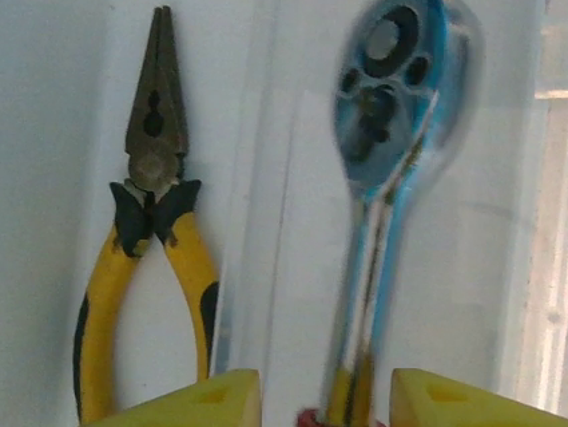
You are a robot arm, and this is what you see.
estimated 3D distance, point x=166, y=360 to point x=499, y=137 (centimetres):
14.5
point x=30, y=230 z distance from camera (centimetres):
17.7
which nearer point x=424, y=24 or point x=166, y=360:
point x=424, y=24
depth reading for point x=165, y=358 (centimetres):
19.8
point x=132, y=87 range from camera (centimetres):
20.1
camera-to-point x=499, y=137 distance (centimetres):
17.8
